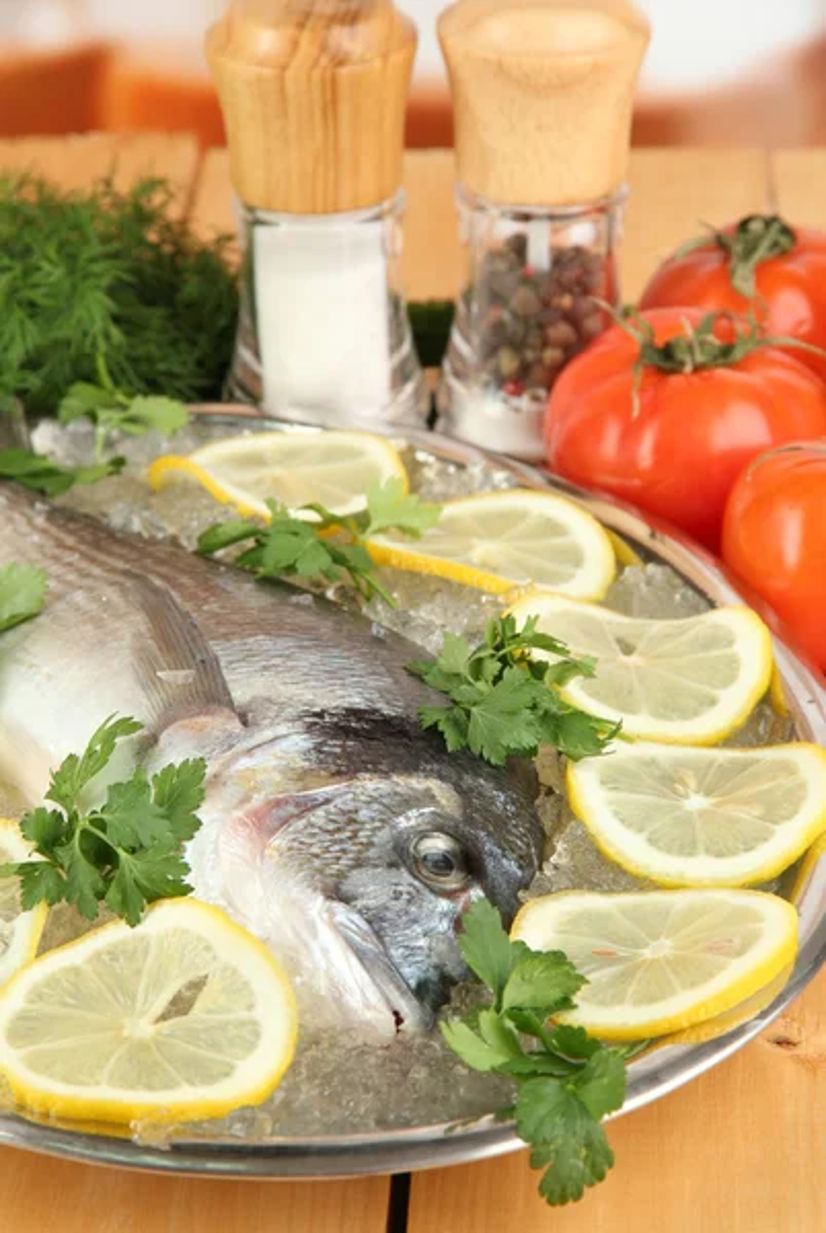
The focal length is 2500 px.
- Please give distance of the lemon slice @ (x=662, y=954) from the fresh herb bunch @ (x=539, y=1055). Tell me briefly.
- approx 0.037 m
- Length of the fresh herb bunch @ (x=539, y=1055)? Tell me briefly.
- 0.061 m or so.
- What is the length of the lemon slice @ (x=662, y=954) at its widest or tallest, whichever is longer? Tell me briefly.
- It's about 0.059 m long.
